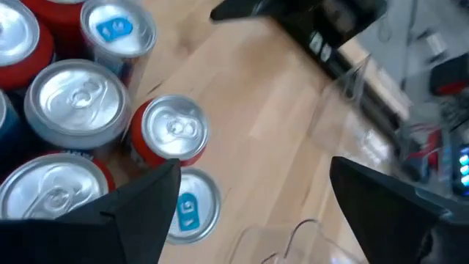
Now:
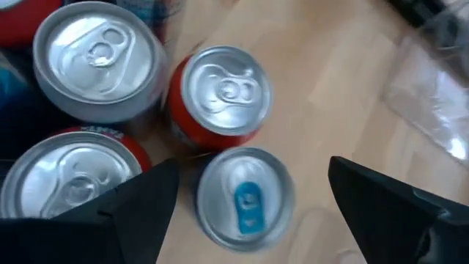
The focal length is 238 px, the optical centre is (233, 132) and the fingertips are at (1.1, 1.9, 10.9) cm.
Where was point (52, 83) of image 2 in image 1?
[42, 118]
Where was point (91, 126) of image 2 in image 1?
[68, 150]
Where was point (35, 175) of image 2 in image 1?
[21, 187]
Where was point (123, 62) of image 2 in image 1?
[97, 105]
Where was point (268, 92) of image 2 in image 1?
[207, 128]
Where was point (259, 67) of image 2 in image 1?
[200, 111]
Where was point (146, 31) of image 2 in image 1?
[117, 82]
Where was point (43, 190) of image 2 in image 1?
[27, 198]
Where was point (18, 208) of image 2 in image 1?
[5, 212]
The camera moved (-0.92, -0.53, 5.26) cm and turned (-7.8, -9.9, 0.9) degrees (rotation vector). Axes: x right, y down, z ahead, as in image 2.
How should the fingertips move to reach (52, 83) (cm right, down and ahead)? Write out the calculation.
Same point in image 1: (42, 118)
Lens distortion: small
Corrected for the turn = (42, 118) rotated by (7.8, 9.9, -0.9) degrees = (99, 91)
Shift in x = 99 − 52 = 47 px
Pixels from centre = 99 − 233 = -134 px
Depth = (focal length × move right − pixels from centre × move ahead) / shift = (238 × (-0.92) − (-134) × 5.26) / 47 = (-218.96 − (-704.84)) / 47 = 485.88 / 47 = 10.3 cm
Right of the camera = (x − centre x) × depth / focal length = (52 − 233) × 10.3 / 238 = -7.8 cm
Down from the camera = (y − centre y) × depth / focal length = (83 − 132) × 10.3 / 238 = -2.1 cm
Offset = (right, down, depth) − fingertips = (-7.8, -2.1, 10.3) − (1.1, 1.9, 10.9) = (-8.9, -4.0, -0.6) cm
Between the fingers? no
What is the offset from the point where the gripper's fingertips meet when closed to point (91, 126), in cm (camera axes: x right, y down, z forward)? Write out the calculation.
Same point in image 1: (68, 150)
Lens distortion: small
Corrected for the turn = (68, 150) rotated by (7.8, 9.9, -0.9) degrees = (123, 119)
Shift in x = 123 − 91 = 32 px
Pixels from centre = 123 − 233 = -110 px
Depth = (focal length × move right − pixels from centre × move ahead) / shift = (238 × (-0.92) − (-110) × 5.26) / 32 = (-218.96 − (-578.6)) / 32 = 359.64 / 32 = 11.2 cm
Right of the camera = (x − centre x) × depth / focal length = (91 − 233) × 11.2 / 238 = -6.7 cm
Down from the camera = (y − centre y) × depth / focal length = (126 − 132) × 11.2 / 238 = -0.3 cm
Offset = (right, down, depth) − fingertips = (-6.7, -0.3, 11.2) − (1.1, 1.9, 10.9) = (-7.8, -2.2, 0.3) cm
Between the fingers? no
